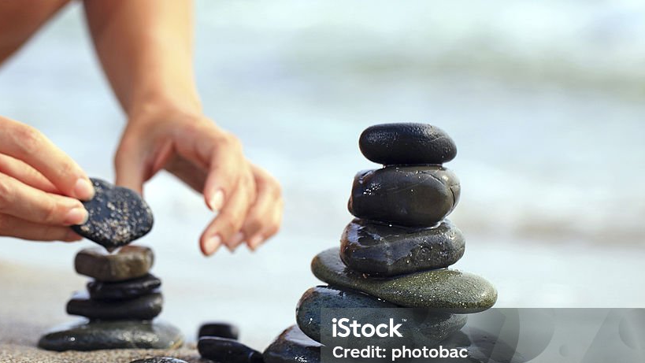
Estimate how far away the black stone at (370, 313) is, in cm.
163.6
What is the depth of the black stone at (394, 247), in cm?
162.5
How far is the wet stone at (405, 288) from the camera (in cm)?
162.0
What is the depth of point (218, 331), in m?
1.84
